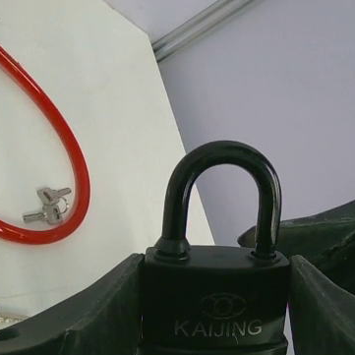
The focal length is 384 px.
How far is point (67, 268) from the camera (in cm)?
35.9
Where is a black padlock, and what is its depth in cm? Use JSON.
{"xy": [213, 320], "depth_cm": 13.2}
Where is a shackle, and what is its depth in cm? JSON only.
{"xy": [221, 188], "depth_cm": 71.5}
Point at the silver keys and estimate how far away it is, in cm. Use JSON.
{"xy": [46, 205], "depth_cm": 36.2}
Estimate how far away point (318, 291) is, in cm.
10.6
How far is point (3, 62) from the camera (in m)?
0.371
